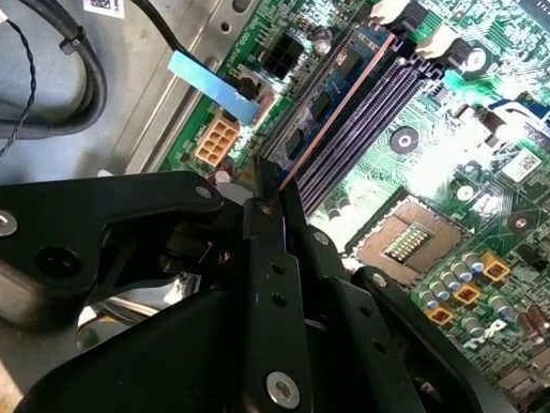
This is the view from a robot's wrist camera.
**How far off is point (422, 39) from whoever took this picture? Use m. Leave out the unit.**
0.153

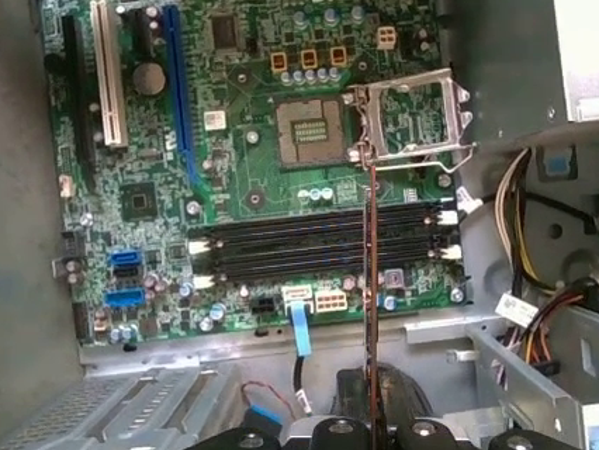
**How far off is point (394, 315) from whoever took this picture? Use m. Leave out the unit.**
0.358

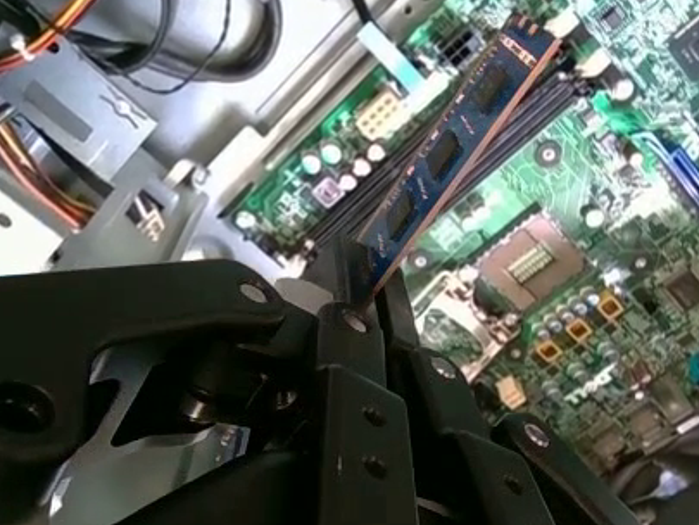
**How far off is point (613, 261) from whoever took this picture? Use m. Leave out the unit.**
0.330

